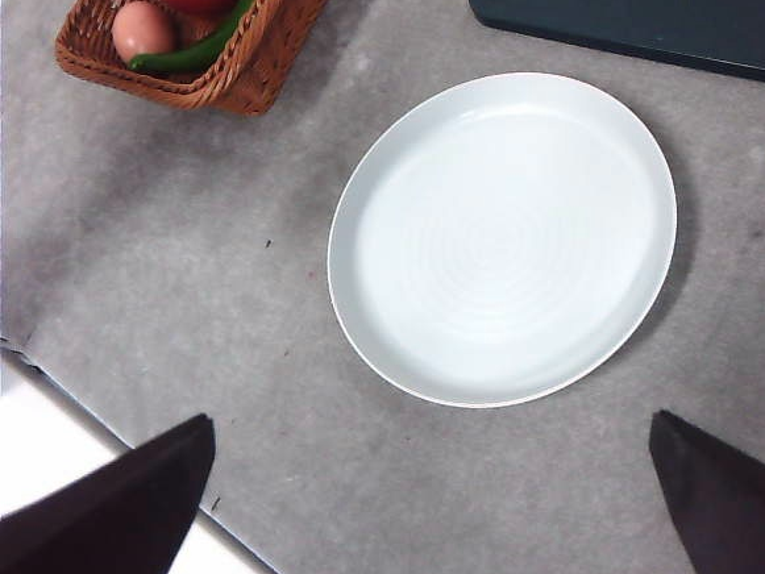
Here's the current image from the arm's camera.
Operator: Teleop here, how wide is the plate so I can set the jaws (millimeters)?
Robot: 186mm
Operator: For this image, determine the depth of the plate. [millimeters]
Robot: 321mm
Operator: What distance separates the green pepper from the camera (millimeters)?
Robot: 408mm
